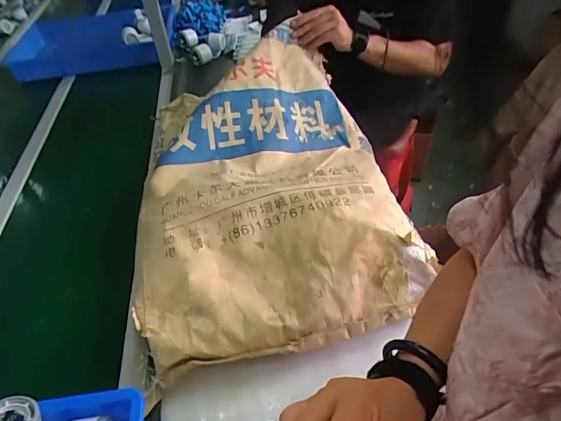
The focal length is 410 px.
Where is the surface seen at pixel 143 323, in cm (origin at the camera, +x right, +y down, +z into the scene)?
(-19.5, 16.1, 57.2)

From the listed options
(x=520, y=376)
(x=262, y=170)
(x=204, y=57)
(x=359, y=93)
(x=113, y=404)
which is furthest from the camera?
(x=204, y=57)

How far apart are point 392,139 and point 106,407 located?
1.13 meters

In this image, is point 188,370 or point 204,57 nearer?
point 188,370

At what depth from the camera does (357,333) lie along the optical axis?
580 millimetres

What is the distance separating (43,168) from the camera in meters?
1.47

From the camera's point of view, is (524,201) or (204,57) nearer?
(524,201)

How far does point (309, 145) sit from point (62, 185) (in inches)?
44.66

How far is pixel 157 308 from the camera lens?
22.95 inches

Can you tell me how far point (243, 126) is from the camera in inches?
31.62

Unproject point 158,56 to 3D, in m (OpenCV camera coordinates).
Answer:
(-0.375, -0.470, 1.266)

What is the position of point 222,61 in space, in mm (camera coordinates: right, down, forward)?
(-193, -497, 1387)

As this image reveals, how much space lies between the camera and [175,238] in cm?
63.8

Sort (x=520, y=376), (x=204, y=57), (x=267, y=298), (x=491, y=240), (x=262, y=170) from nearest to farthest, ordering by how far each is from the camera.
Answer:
(x=520, y=376), (x=491, y=240), (x=267, y=298), (x=262, y=170), (x=204, y=57)

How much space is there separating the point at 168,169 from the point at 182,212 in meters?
0.13

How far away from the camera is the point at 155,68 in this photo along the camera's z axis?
1.28m

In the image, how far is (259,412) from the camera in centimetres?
54.1

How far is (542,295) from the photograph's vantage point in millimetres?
263

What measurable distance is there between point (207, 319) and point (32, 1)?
213.0 cm

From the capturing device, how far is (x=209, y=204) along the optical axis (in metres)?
0.66

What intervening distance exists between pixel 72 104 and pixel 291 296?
38.92 inches

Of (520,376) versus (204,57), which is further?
(204,57)

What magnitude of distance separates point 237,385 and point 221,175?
33.7cm
